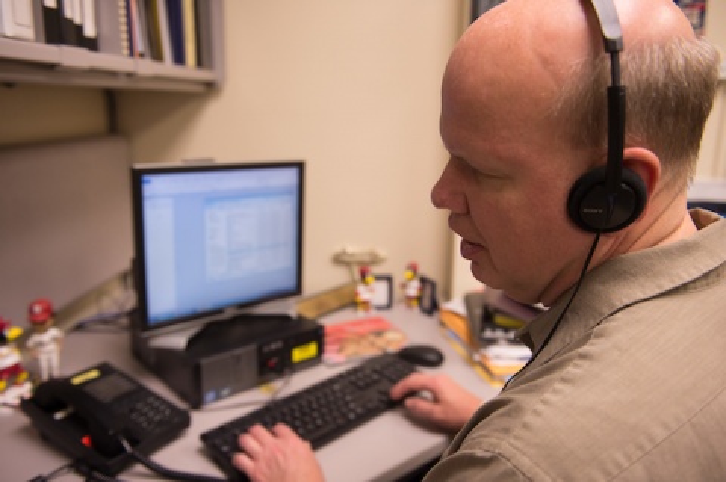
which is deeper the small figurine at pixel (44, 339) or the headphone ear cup the small figurine
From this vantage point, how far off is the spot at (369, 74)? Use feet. 5.1 ft
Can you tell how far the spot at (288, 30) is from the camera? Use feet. 5.1 ft
